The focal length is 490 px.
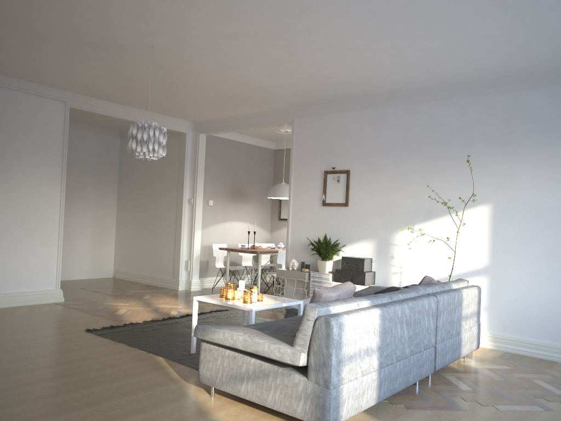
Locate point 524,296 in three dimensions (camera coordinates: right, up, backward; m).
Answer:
(2.44, -0.79, -4.86)

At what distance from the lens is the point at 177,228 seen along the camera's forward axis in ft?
26.7

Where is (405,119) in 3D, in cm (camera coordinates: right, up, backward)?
(148, 117, -575)

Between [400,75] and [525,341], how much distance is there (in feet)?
9.73

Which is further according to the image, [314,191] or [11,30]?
[314,191]

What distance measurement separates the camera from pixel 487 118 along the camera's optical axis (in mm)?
5157

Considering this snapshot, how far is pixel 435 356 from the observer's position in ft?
12.4

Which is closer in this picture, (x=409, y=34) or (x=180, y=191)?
(x=409, y=34)

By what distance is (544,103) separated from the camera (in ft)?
15.8

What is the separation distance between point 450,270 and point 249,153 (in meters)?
4.96

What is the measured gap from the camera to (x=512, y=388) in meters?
3.76

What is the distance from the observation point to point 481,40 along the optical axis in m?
4.02

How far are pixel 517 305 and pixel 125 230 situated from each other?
6809 mm

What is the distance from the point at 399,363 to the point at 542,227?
250 cm

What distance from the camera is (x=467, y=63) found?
461cm

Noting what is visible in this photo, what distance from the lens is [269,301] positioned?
427 cm

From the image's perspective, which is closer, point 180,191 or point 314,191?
point 314,191

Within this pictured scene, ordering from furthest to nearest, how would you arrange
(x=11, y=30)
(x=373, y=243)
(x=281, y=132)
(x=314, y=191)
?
1. (x=281, y=132)
2. (x=314, y=191)
3. (x=373, y=243)
4. (x=11, y=30)

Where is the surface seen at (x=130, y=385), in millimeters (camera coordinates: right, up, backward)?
(-1062, -1178, -3432)

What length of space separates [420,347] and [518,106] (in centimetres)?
290

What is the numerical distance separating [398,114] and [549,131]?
1.66m

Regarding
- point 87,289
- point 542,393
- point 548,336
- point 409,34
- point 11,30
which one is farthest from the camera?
point 87,289

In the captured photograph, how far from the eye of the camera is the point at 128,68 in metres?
5.28
